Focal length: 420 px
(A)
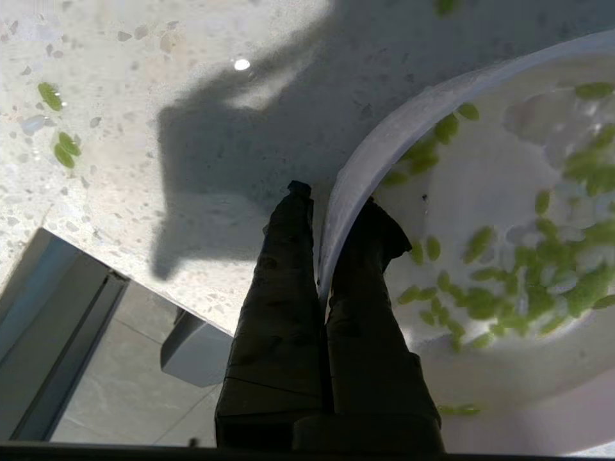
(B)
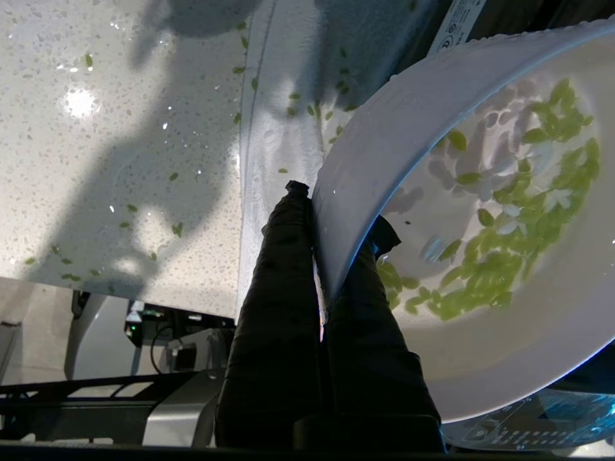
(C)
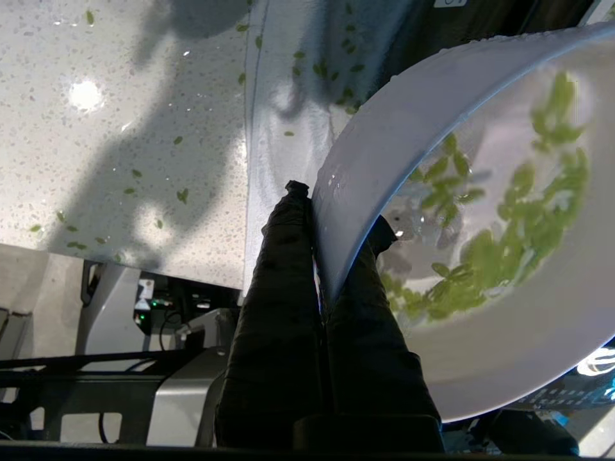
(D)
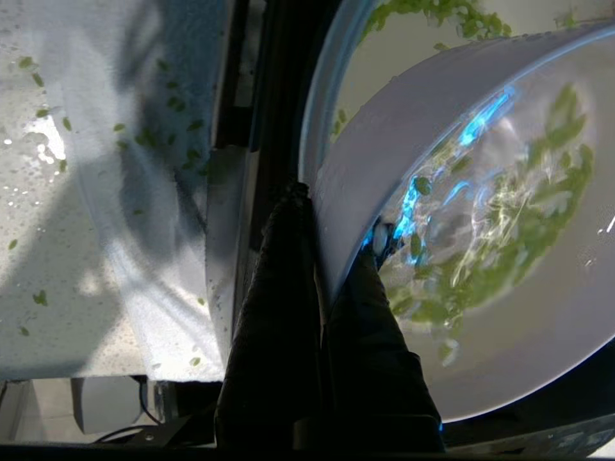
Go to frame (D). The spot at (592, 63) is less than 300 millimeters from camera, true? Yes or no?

Yes.

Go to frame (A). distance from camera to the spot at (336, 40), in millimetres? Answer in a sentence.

The depth is 114 millimeters.

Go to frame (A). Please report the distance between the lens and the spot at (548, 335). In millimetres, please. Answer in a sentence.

It's roughly 159 millimeters from the lens.

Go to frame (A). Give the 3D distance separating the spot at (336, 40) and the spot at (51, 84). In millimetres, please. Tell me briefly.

Roughly 83 millimeters in a straight line.

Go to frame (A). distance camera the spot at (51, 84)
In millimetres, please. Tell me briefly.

116 millimeters or so.

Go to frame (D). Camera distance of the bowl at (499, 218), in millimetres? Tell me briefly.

162 millimeters from the camera.

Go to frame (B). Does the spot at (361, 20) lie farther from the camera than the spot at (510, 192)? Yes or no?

Yes.

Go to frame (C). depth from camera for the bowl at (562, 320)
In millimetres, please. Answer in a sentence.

It's 169 millimeters away.

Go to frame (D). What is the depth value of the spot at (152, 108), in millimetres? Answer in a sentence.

It's roughly 281 millimeters from the lens.

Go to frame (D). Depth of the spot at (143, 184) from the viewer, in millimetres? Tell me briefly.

Close to 300 millimeters.

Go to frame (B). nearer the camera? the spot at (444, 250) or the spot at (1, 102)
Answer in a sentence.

That's the spot at (444, 250).

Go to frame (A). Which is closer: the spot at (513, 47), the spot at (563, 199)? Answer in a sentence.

The nearer one is the spot at (513, 47).

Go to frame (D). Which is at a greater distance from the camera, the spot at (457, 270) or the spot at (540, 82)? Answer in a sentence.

The spot at (457, 270) is deeper.

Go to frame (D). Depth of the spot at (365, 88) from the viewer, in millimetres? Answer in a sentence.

It's roughly 278 millimeters from the lens.

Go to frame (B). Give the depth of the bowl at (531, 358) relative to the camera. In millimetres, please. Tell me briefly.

Depth: 171 millimeters.

